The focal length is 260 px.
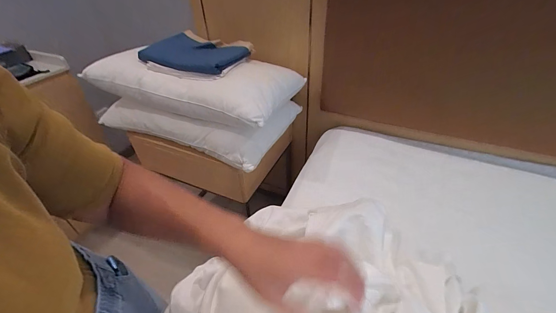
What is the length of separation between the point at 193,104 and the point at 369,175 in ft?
2.050

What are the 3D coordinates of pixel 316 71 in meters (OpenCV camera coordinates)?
(0.166, -0.362, 1.128)

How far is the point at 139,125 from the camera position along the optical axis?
101.6 cm

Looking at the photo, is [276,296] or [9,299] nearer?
[9,299]

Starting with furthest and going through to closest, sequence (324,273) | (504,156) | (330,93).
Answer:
(330,93), (504,156), (324,273)

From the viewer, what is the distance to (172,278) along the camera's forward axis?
124.8 cm

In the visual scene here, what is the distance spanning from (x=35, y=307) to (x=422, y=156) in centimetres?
106.5

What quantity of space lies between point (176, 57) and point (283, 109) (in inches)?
16.20

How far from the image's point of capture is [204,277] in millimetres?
482

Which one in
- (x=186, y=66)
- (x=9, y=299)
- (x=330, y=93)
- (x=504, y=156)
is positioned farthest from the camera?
(x=330, y=93)

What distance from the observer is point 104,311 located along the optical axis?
31.6 centimetres

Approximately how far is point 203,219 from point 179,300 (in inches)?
9.21

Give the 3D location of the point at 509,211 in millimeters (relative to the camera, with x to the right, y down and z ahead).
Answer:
(698, 165, 795)

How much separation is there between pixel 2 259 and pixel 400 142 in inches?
42.99

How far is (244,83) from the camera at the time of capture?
32.88 inches

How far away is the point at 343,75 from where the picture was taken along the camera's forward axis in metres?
1.141

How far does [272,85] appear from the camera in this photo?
858mm

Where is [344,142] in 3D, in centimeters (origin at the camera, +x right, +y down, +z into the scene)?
(25.4, -5.4, 100.7)

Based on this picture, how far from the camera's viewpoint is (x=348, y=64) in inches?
43.11

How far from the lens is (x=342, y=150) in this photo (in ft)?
3.199

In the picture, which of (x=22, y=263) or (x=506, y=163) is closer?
(x=22, y=263)

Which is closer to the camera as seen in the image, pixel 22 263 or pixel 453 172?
pixel 22 263

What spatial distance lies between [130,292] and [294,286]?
0.894 ft
